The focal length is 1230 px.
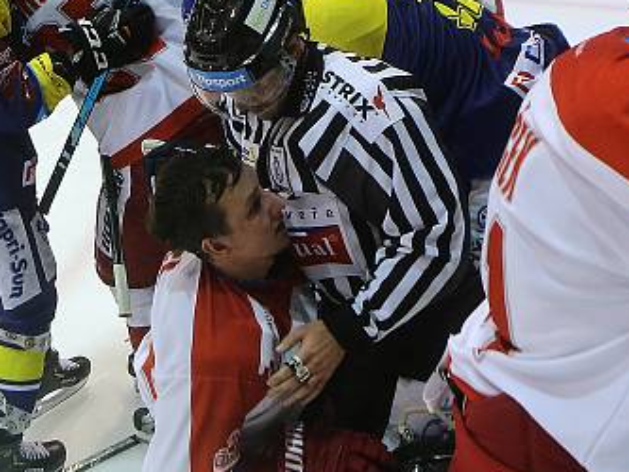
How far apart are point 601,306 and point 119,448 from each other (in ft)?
6.98

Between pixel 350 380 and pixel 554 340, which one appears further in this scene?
pixel 350 380

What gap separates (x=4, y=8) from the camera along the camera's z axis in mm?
2658

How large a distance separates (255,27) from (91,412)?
5.61 feet

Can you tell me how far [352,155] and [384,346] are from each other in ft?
1.14

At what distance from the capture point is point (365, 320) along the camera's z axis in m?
1.96

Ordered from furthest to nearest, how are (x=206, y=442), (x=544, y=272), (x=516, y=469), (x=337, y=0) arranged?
1. (x=337, y=0)
2. (x=206, y=442)
3. (x=516, y=469)
4. (x=544, y=272)

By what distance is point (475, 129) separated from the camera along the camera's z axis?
2323 millimetres

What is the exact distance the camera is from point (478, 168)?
2.36 metres

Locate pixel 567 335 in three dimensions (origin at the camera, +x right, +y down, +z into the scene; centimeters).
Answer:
(24, 9, 115)

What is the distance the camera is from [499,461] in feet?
4.40

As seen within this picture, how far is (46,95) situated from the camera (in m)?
2.70

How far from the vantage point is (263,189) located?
1980 millimetres

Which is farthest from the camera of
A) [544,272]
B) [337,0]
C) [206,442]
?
[337,0]

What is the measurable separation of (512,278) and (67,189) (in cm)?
376

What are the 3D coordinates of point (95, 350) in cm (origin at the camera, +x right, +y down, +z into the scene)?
(-63, 33, 361)

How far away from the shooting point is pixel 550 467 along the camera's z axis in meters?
1.28

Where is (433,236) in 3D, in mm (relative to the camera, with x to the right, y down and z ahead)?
(187, 1, 1934)

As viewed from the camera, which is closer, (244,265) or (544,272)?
(544,272)

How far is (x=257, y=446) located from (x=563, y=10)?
412 cm

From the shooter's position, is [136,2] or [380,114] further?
[136,2]

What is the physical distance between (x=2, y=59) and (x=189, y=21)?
834 mm

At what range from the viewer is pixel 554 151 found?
1012 millimetres
